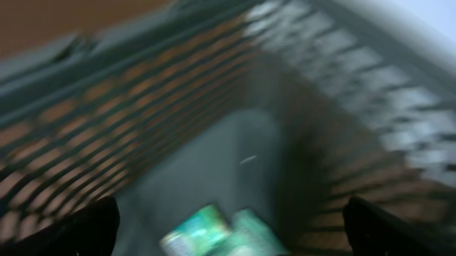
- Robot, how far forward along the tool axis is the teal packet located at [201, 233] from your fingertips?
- about 0.159 metres
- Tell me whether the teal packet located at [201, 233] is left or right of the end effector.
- left
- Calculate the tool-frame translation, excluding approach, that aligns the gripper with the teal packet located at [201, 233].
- left 0.039 metres; down 0.209 metres
